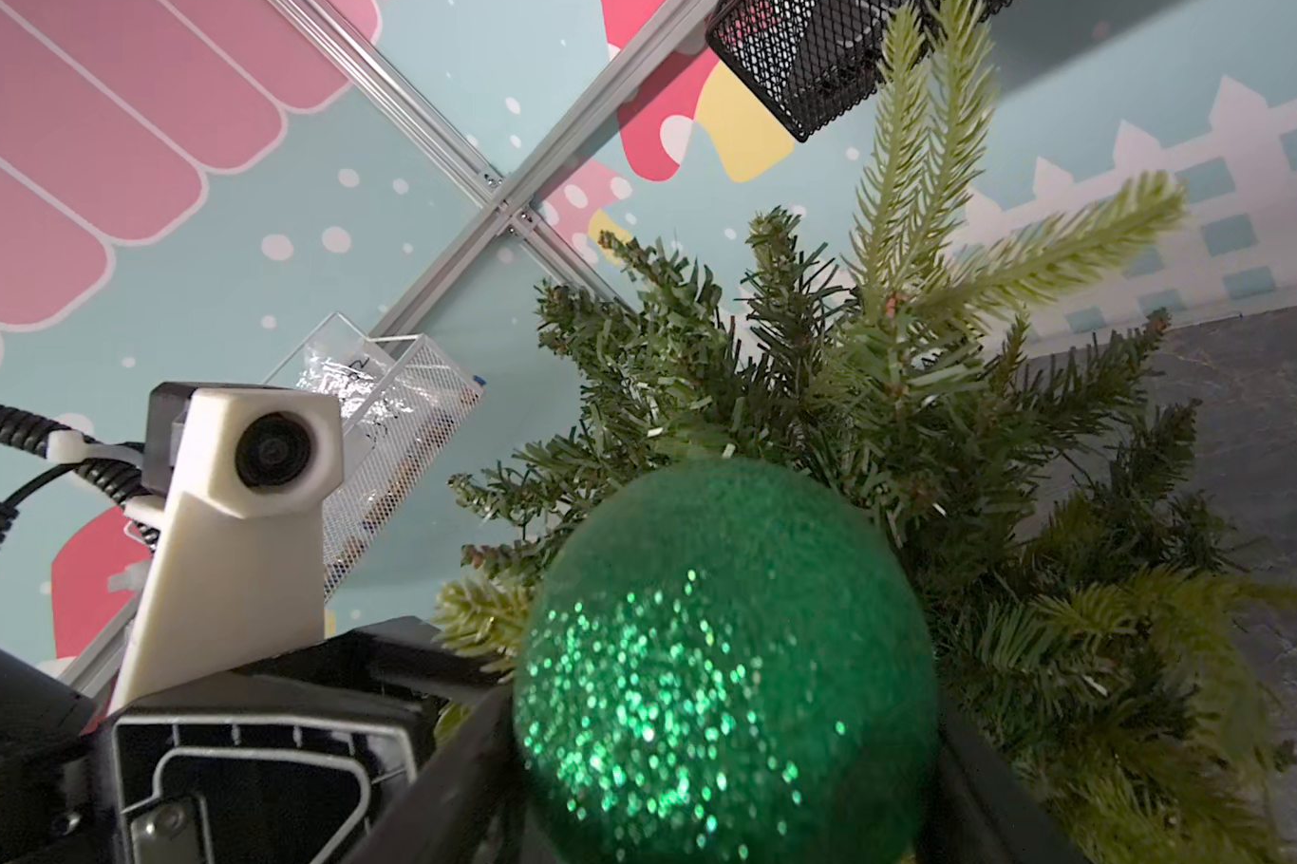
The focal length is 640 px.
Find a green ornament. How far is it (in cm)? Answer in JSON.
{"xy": [724, 715], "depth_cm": 7.0}
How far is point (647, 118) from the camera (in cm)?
66.5
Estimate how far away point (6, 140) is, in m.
0.57
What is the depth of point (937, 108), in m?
0.17
